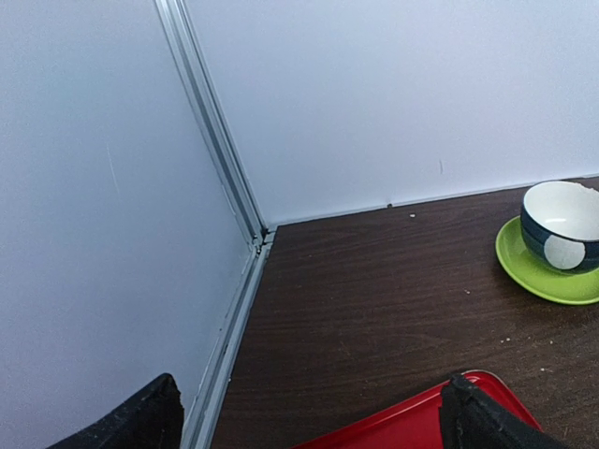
Need the closer of the spot at [353, 80] and the spot at [108, 376] to the camera.
the spot at [108, 376]
which is nearer, the spot at [168, 391] or the spot at [425, 246]
the spot at [168, 391]
Tell me the distance between the spot at [108, 376] and the spot at [530, 102].
~23.6 inches
Tell me how far into the scene the spot at [46, 155] sits, measured from the camera.
~6.9 inches
Check whether the spot at [530, 102] lies at a greater depth than the spot at [143, 160].
yep
Checking: how far is the spot at [353, 80] from the spot at [425, 246]?
~9.4 inches
Length of the straight line joining the spot at [143, 160] and the spot at [46, 155]?
~4.8 inches
